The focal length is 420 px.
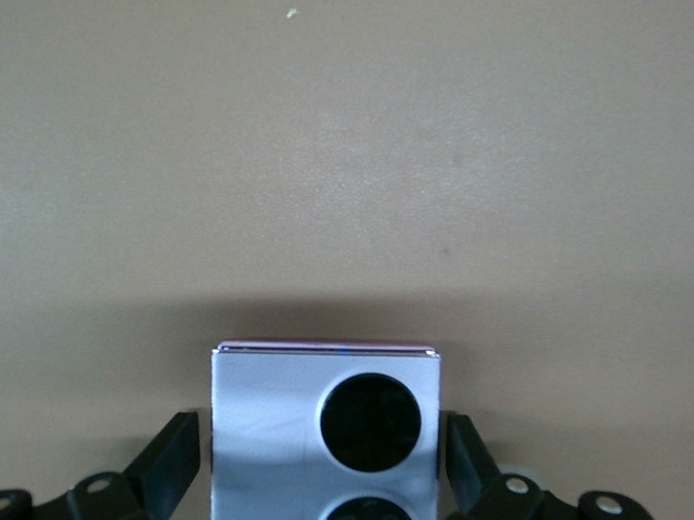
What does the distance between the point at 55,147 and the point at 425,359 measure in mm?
147

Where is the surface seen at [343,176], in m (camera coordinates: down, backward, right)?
(-0.031, -0.147, -0.003)

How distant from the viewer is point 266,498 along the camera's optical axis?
0.134m

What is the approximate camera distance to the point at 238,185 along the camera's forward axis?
147 millimetres

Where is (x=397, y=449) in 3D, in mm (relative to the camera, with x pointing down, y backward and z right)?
(58, -133, 15)

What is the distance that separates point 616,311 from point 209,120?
15.7 centimetres

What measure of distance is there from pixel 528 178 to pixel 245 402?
0.400 feet

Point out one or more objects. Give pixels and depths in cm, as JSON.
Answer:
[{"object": "phone", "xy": [271, 406], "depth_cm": 13.4}]

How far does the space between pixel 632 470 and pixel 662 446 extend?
0.043 feet

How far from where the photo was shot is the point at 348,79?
0.146 metres

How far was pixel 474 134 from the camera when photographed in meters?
0.146

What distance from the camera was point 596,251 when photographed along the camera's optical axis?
0.146 meters

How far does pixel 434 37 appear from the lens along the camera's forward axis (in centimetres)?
14.5

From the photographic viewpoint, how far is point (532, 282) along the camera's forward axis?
0.147 m

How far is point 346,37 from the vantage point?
14.5cm
